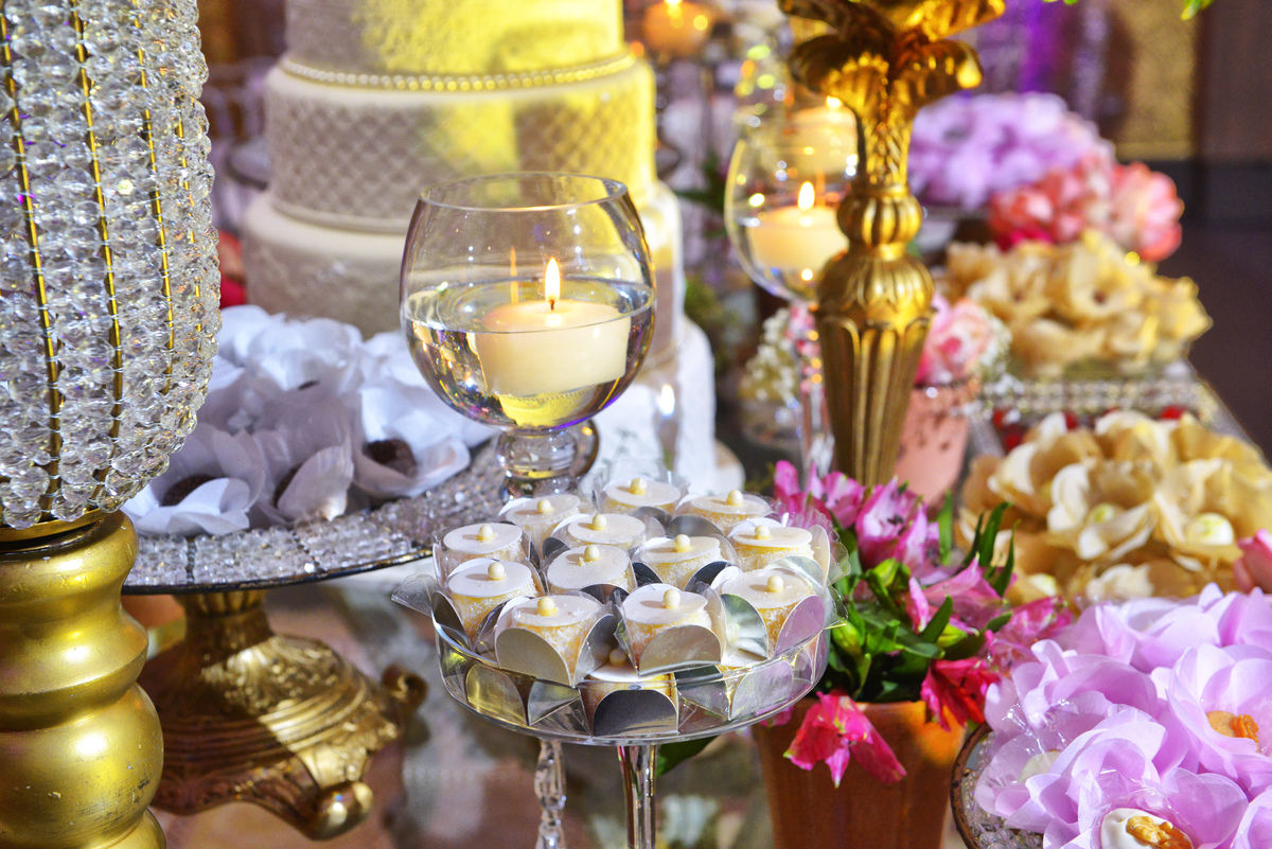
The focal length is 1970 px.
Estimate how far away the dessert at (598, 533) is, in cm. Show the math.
Edges: (551, 534), (646, 538)
Actual span: about 4.3 cm
Span in pixels = sqrt((646 - 551)^2 + (538 - 534)^2) = 95 px
Depth = focal length * actual span / span in pixels = 1970 * 4.3 / 95 = 89.2 cm
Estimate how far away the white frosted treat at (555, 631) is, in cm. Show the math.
Edges: (500, 615), (578, 653)
Actual span: about 3.5 cm
Span in pixels = sqrt((578 - 500)^2 + (653 - 615)^2) = 87 px
Depth = focal length * actual span / span in pixels = 1970 * 3.5 / 87 = 79.3 cm
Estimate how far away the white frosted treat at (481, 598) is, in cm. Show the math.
Edges: (456, 612), (526, 565)
Actual span: about 3.4 cm
Span in pixels = sqrt((526 - 456)^2 + (612 - 565)^2) = 84 px
Depth = focal length * actual span / span in pixels = 1970 * 3.4 / 84 = 79.7 cm
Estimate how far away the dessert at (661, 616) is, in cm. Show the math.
Edges: (625, 638), (706, 598)
Actual span: about 3.7 cm
Span in pixels = sqrt((706 - 625)^2 + (638 - 598)^2) = 90 px
Depth = focal length * actual span / span in pixels = 1970 * 3.7 / 90 = 81.0 cm
